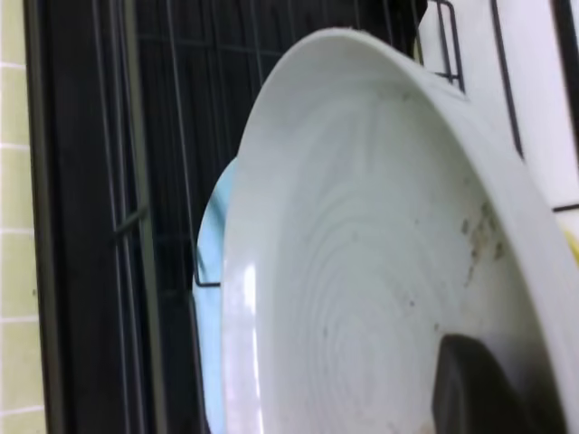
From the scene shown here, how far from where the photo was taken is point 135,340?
0.34 m

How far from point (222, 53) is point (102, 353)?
223 mm

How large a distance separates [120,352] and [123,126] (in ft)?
0.46

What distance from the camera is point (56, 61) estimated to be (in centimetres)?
34.0

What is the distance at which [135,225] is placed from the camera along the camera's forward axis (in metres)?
0.34

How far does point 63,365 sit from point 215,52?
9.20 inches

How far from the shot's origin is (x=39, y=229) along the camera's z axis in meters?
0.32

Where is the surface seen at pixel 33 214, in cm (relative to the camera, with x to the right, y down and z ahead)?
(-14.3, -1.1, 32.4)

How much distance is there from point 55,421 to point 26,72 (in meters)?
0.20

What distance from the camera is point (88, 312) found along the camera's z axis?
0.33m

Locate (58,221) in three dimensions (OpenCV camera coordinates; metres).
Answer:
(-0.130, -0.007, 0.326)

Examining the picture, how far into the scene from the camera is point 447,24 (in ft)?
1.70

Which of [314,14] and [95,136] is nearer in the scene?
[95,136]

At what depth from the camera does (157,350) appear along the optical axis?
0.22 metres

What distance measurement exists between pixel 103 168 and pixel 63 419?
0.15m

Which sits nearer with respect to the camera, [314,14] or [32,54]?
[32,54]

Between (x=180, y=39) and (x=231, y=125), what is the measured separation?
2.66 inches

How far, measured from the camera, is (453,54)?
51.5 centimetres

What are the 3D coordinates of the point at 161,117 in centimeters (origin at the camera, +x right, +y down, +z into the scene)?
(-7.9, -7.7, 36.9)

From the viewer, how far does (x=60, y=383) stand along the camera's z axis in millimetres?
313
